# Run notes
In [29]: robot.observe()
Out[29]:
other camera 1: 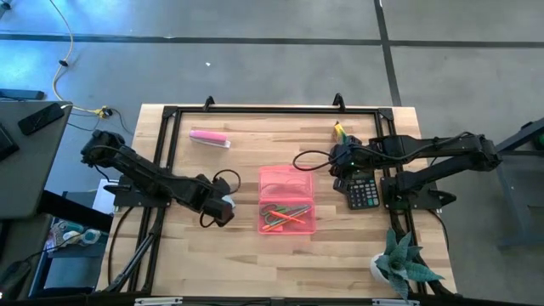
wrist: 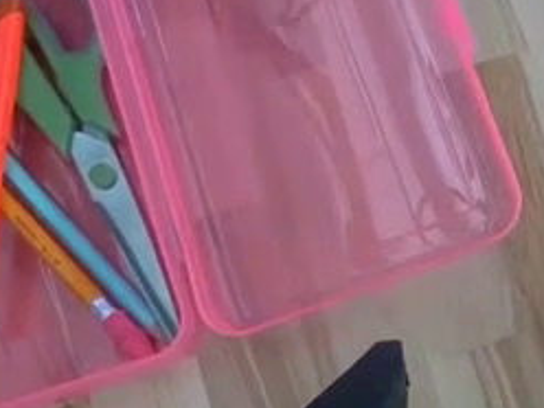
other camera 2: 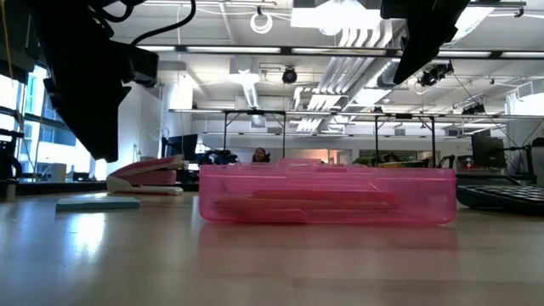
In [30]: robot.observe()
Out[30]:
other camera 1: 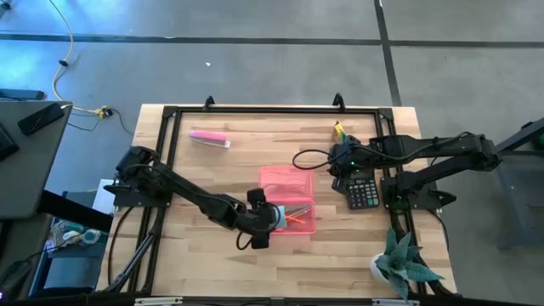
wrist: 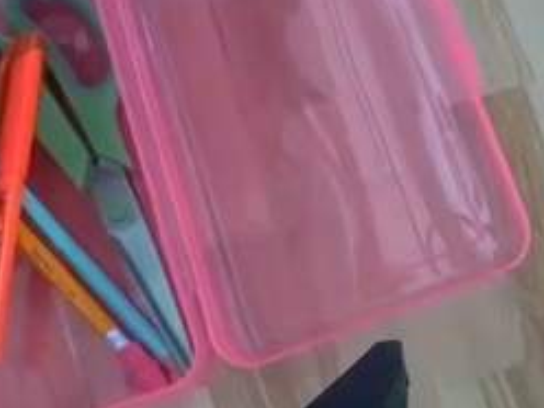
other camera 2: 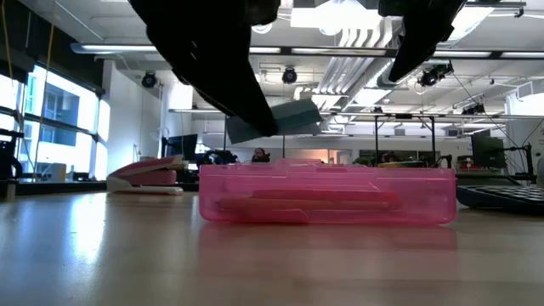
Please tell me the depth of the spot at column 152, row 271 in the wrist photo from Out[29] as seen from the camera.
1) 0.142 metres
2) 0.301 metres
2

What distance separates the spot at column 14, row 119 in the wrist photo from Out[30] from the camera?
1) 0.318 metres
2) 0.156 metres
1

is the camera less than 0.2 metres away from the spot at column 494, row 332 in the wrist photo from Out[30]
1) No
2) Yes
1

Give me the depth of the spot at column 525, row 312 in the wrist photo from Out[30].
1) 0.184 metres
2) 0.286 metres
2

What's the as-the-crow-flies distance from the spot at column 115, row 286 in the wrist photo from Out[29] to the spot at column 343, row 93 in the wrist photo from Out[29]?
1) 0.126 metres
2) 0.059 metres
1

